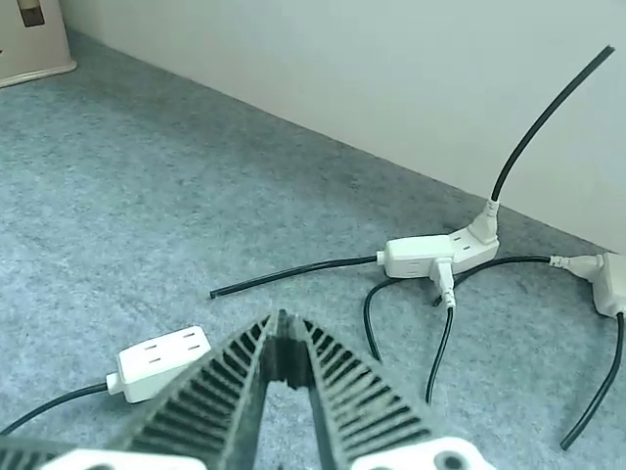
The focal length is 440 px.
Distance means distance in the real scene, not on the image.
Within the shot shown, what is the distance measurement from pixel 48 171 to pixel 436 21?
1.273 ft

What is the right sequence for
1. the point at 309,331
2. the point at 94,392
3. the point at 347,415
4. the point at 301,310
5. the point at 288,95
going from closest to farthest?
the point at 347,415
the point at 309,331
the point at 94,392
the point at 301,310
the point at 288,95

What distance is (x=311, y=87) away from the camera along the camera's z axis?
1.722 ft

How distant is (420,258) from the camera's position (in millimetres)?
352

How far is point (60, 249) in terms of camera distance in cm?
35.1

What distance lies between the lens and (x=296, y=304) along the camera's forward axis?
34.3cm

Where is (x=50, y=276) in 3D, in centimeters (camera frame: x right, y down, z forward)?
(-20.5, 3.0, 33.2)

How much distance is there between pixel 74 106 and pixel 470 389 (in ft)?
1.616

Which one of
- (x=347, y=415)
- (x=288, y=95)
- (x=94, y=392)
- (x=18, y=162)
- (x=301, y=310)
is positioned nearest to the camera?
(x=347, y=415)

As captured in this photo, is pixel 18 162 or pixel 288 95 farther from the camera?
pixel 288 95

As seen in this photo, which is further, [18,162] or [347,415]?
[18,162]

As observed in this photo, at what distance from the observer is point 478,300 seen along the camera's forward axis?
0.363 meters

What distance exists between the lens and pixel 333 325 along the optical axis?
33.2cm

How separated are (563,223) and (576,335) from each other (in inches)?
6.33

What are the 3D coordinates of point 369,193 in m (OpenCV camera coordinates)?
(0.047, -0.045, 0.462)

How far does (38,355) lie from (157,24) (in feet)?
1.524

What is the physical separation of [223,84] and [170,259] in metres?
0.319

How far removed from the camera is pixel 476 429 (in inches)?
11.09

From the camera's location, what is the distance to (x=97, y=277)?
338 mm

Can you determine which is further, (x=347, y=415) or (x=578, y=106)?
(x=578, y=106)

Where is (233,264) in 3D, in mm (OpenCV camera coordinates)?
(-76, 24, 367)

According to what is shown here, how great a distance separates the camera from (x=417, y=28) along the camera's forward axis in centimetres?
42.6

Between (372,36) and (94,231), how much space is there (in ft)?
1.061
